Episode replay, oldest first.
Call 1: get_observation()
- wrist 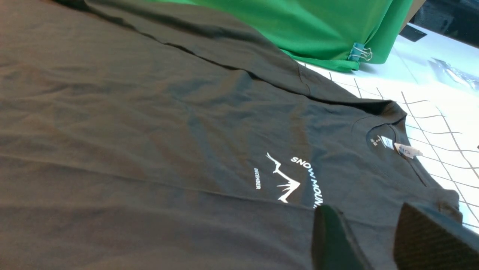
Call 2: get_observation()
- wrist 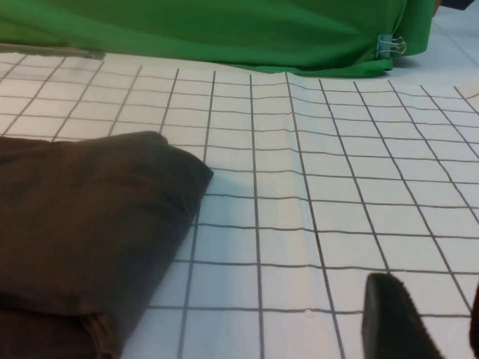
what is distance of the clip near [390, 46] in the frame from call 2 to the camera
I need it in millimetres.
approximately 649 mm
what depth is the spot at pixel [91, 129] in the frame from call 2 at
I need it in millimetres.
approximately 482 mm
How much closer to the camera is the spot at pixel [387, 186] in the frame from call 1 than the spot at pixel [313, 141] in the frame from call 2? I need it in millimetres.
84 mm
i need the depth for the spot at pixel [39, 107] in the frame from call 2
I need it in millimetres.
approximately 516 mm
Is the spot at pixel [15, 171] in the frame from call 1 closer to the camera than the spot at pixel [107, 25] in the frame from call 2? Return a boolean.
true
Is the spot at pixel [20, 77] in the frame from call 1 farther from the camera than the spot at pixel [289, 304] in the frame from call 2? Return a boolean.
true
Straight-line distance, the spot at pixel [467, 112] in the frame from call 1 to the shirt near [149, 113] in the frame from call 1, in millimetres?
approximately 649 mm
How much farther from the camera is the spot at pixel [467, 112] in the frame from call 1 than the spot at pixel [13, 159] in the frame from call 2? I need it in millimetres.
340 mm
